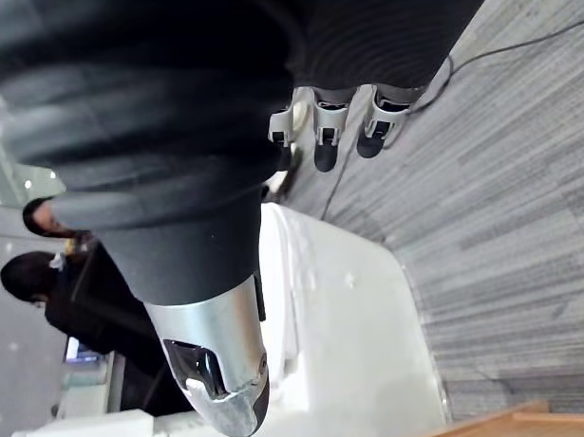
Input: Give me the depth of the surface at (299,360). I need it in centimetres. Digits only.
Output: 49.5
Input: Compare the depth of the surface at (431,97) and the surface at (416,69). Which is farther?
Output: surface at (431,97)
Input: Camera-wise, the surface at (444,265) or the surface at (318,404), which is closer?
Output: surface at (318,404)
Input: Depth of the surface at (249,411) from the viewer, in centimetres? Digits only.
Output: 9.4
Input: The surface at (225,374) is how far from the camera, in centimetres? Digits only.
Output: 8.3
